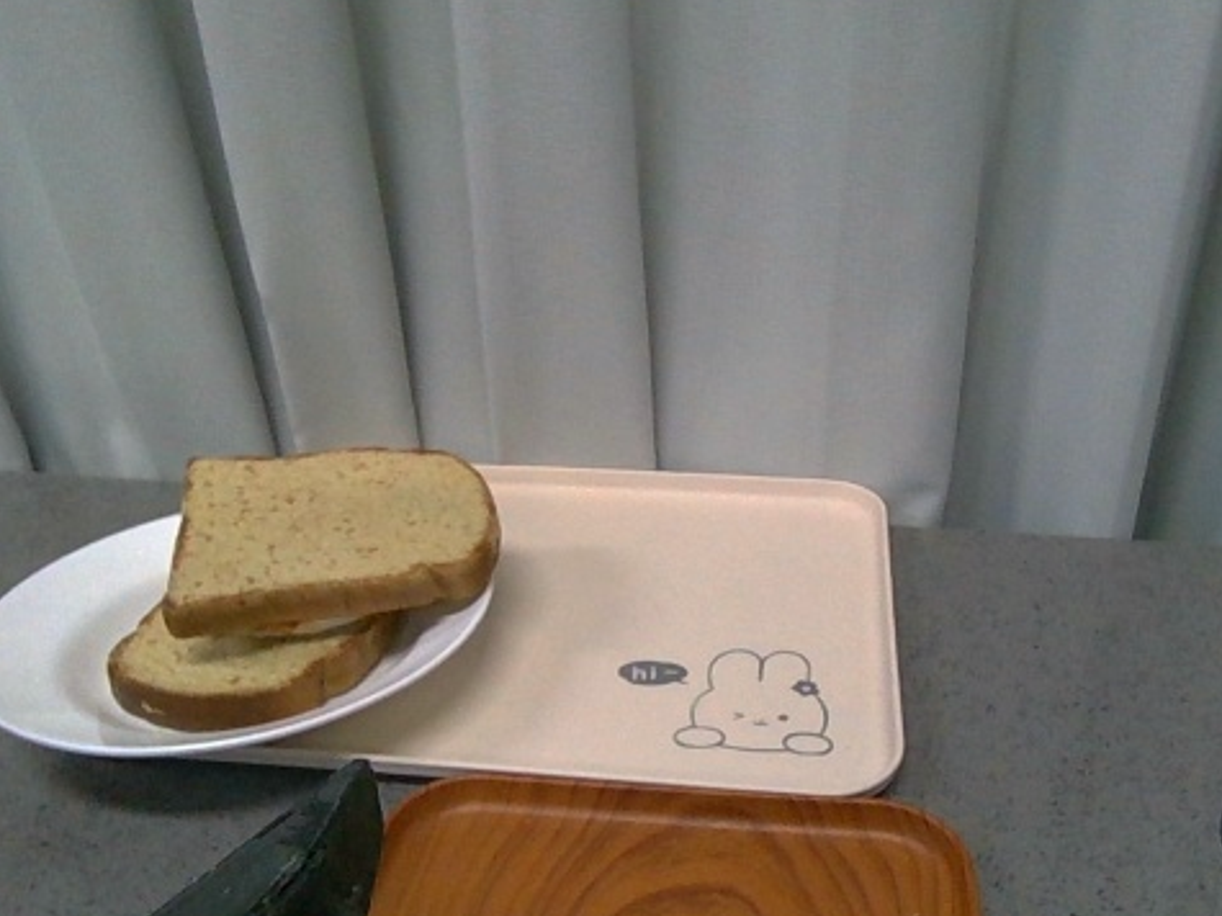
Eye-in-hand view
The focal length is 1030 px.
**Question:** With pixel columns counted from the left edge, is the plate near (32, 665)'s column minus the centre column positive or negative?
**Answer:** Negative.

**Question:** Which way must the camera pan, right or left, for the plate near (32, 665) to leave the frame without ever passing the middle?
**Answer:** Right.

